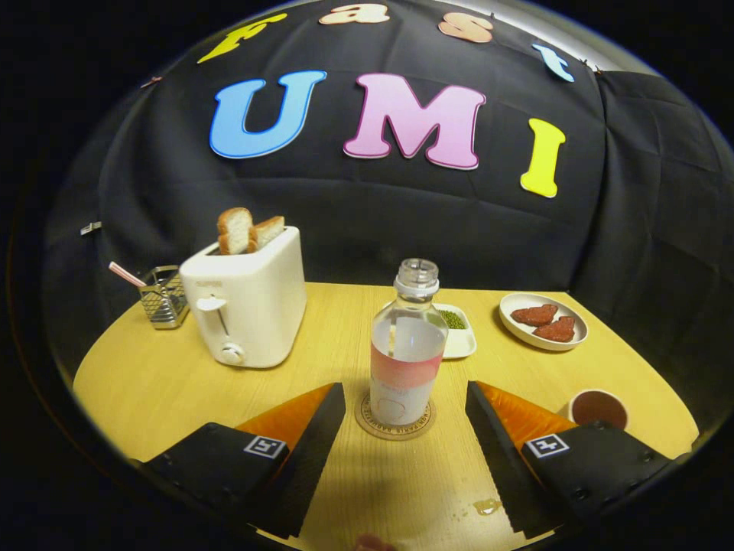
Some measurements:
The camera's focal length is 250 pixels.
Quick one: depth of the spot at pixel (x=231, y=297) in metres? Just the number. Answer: 0.240
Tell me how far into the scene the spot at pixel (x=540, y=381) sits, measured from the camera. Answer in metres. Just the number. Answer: 0.267
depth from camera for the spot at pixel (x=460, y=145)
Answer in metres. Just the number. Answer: 0.531
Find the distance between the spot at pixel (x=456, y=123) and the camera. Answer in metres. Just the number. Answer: 0.505
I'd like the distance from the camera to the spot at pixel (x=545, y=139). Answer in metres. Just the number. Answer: 0.519
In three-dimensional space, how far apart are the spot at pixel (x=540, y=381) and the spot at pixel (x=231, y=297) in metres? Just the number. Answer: 0.422
